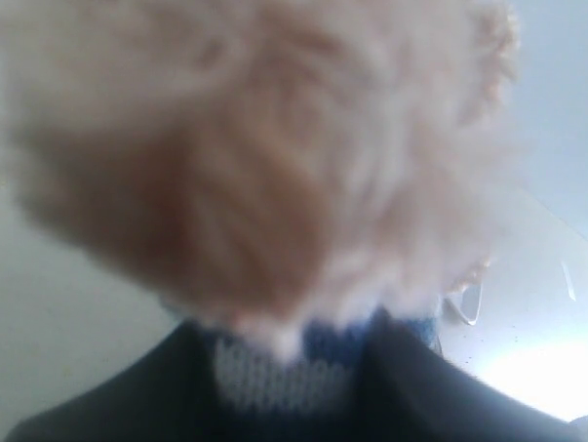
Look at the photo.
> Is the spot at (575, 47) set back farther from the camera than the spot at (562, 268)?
No
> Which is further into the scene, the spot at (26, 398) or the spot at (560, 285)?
As for the spot at (26, 398) and the spot at (560, 285), the farther away is the spot at (560, 285).
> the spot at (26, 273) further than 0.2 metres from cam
Yes
